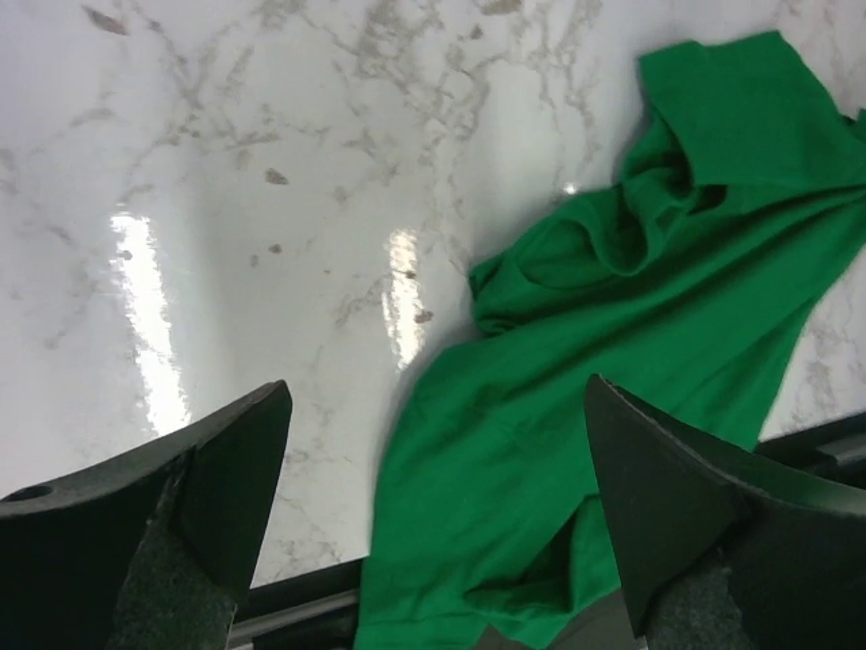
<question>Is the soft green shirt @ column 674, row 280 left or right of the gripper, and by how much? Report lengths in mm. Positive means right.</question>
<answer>143</answer>
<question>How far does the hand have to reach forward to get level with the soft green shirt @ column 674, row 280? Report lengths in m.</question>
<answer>0.144</answer>
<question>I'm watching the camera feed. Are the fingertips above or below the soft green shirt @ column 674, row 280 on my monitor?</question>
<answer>below</answer>
